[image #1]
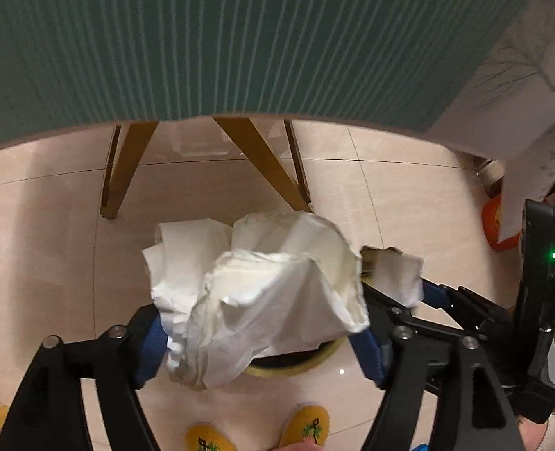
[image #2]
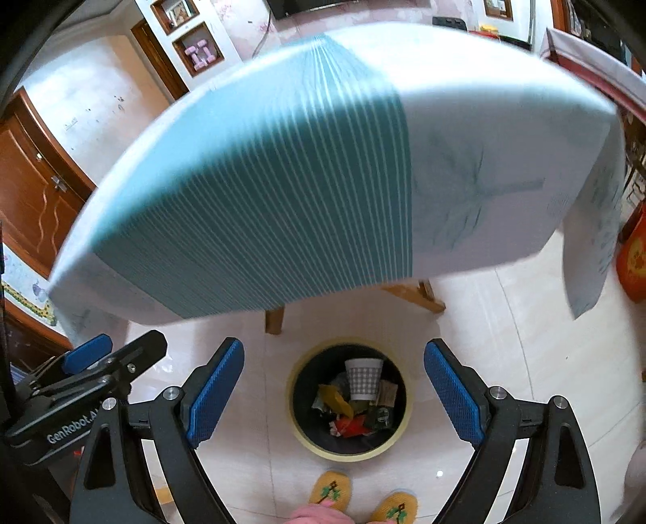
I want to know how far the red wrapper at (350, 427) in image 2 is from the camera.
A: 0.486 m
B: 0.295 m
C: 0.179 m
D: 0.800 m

A

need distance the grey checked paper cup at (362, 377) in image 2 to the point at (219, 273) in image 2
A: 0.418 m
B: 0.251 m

A

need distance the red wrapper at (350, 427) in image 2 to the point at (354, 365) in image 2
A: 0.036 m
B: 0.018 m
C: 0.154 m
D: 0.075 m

C

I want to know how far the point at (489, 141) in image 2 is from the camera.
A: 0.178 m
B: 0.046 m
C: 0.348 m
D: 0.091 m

D

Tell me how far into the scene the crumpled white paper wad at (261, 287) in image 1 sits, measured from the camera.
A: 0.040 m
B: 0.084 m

B

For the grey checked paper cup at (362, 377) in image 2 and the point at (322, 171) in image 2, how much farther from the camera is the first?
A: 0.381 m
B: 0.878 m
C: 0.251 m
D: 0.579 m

A

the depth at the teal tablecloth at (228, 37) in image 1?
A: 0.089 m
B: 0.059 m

B

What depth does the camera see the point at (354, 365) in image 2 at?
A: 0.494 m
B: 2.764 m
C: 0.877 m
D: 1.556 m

A

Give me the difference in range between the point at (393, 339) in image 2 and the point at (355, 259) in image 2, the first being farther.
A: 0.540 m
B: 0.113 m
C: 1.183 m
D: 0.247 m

A

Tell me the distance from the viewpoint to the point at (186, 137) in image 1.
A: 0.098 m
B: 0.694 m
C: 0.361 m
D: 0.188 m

B

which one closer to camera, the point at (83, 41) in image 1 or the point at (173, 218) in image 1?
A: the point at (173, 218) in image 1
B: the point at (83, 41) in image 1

B

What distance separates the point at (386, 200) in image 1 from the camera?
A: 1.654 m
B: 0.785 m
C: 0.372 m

B

